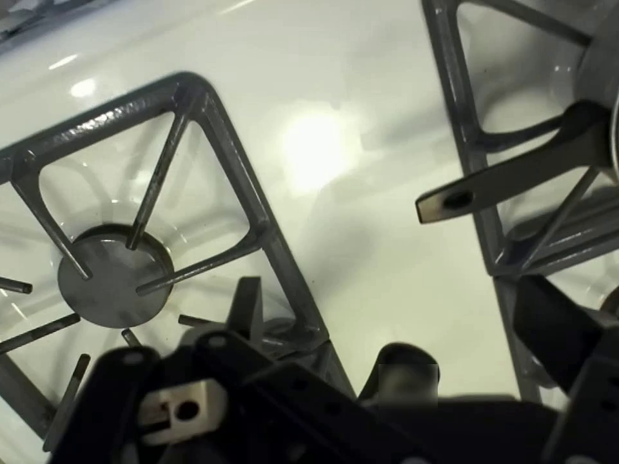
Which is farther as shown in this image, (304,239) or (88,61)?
(304,239)

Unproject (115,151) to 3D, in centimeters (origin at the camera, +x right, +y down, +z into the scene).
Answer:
(-13.8, -5.7, 33.4)

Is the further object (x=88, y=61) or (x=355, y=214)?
(x=355, y=214)

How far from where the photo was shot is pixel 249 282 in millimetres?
150

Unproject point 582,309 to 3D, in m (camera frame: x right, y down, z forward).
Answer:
(0.075, 0.021, 0.131)

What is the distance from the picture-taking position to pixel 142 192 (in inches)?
13.71

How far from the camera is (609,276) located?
42.1 cm

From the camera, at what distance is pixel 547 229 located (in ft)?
1.117

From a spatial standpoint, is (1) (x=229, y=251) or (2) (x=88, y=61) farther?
(1) (x=229, y=251)

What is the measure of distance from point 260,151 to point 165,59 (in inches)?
3.21

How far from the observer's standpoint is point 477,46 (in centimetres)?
33.0

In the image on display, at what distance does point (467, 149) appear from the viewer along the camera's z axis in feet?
1.074

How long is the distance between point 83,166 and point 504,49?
310 mm

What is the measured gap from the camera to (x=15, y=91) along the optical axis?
28.6 cm

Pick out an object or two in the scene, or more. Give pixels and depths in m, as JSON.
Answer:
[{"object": "grates", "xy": [231, 162], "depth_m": 0.320}]

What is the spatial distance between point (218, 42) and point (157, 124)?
0.077 metres

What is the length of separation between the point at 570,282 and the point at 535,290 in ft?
1.027

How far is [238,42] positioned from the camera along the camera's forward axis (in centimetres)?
29.0
